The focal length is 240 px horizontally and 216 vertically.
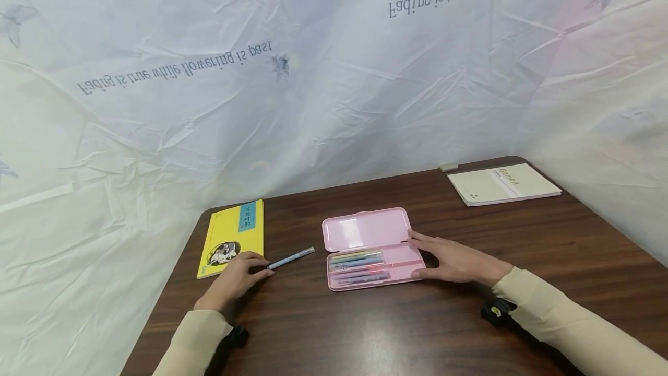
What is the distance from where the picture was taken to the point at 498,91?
0.560 metres

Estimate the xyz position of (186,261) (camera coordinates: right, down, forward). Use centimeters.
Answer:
(-38.4, 21.9, 63.3)

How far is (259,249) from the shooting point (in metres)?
0.603

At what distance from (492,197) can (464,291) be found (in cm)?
27.5

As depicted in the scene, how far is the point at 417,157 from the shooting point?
2.260 feet

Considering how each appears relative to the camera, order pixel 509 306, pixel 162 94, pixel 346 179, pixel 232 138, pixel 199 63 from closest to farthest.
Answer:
pixel 509 306
pixel 199 63
pixel 162 94
pixel 232 138
pixel 346 179

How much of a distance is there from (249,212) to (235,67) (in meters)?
0.438

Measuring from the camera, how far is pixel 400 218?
1.815 feet

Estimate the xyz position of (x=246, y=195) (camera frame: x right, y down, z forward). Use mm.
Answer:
(-275, 34, 764)

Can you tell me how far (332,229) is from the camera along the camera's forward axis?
22.19 inches

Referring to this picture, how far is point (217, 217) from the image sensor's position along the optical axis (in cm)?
74.5

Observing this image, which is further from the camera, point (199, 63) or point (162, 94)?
point (162, 94)

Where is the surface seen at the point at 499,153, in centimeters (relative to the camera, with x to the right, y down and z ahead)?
(47.1, -10.4, 68.1)

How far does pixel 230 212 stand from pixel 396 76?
24.36 inches

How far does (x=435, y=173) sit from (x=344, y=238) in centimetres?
36.7

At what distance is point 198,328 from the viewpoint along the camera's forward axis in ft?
1.311

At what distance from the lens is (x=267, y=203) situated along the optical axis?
2.499 ft

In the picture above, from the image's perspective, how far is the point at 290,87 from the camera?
0.545m

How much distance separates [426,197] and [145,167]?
0.721m

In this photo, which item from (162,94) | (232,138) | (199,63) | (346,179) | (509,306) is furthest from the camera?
(346,179)

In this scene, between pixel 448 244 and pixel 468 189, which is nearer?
pixel 448 244

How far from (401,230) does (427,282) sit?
12.5cm
